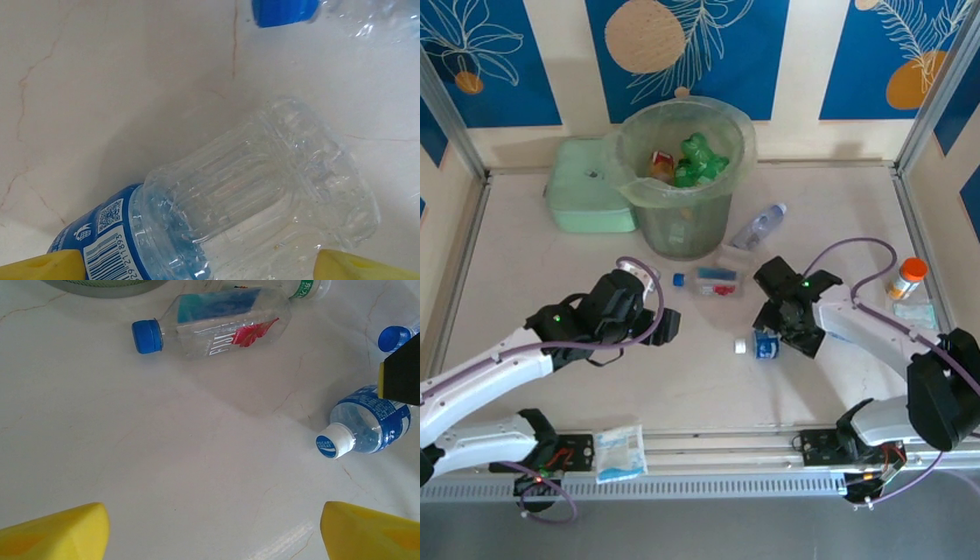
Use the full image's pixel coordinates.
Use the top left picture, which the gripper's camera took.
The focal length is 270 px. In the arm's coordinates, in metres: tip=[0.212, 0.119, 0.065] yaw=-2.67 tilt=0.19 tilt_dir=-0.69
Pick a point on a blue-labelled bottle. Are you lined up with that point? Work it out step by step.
Blue-labelled bottle: at (253, 216)
Going straight down, the gripper lands at: (205, 211)
Offset right in the picture ≈ 0.023 m
Offset up in the picture ≈ -0.005 m
Picture right, in the arm's axes = (cos(yaw), sin(yaw)) = (cos(-2.67), sin(-2.67)) = (-0.891, -0.454)
Picture up, in the arm's axes = (-sin(yaw), cos(yaw)) = (0.454, -0.891)
Move = offset right × picture right + offset up × picture up = 0.023 × (-0.891, -0.454) + (-0.005) × (0.454, -0.891) = (-0.023, -0.006) m
New position = tip + move = (0.212, 0.119) + (-0.023, -0.006) = (0.189, 0.113) m
Length of the move = √((-0.023)² + (-0.006)²) = 0.024 m
Lined up (within 0.02 m)? 0.024 ≥ 0.02, so no
